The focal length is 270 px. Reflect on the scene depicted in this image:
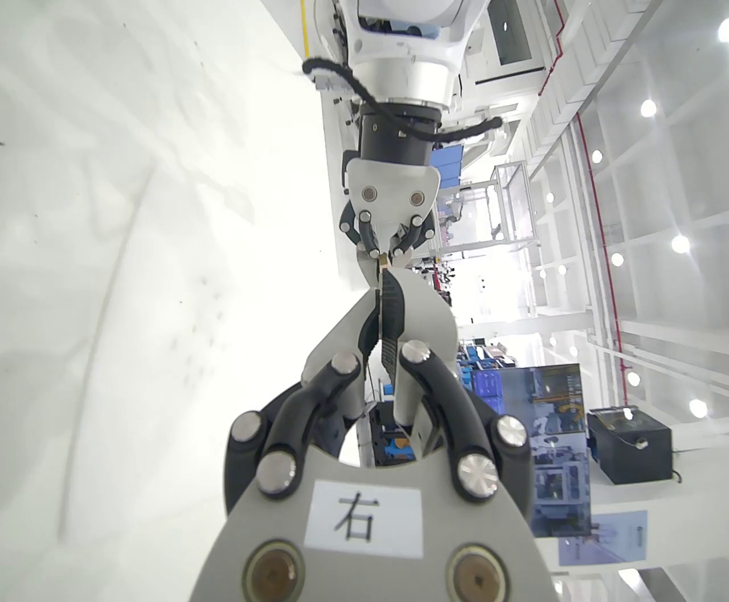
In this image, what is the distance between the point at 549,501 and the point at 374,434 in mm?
1471

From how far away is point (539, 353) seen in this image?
748.4 cm

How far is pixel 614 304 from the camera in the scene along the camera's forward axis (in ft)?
18.80

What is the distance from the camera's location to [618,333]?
561.8cm

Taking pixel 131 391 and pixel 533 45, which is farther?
pixel 533 45

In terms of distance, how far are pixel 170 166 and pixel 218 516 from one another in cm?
36.0

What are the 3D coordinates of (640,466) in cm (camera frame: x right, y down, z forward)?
(266.5, 179.2, 243.1)

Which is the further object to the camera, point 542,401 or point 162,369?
point 542,401

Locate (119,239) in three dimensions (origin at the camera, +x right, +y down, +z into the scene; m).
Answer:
(-0.209, -0.039, 0.207)

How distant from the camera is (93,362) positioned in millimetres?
179

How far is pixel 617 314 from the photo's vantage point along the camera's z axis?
564.8cm

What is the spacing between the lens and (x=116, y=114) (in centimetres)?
21.0

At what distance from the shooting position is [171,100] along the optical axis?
263mm

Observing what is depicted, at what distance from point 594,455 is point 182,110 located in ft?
14.02

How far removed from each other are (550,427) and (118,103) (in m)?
2.70

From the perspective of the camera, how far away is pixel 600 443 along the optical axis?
2758mm

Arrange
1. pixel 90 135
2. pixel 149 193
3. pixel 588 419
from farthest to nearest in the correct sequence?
1. pixel 588 419
2. pixel 149 193
3. pixel 90 135

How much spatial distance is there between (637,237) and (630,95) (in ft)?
8.23

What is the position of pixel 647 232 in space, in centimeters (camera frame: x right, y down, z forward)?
(491.6, -95.8, 455.8)

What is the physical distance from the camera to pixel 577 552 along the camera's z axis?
234.6 cm

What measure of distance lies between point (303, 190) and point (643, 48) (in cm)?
663.4

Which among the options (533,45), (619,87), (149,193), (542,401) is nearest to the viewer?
(149,193)

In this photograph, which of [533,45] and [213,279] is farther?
[533,45]
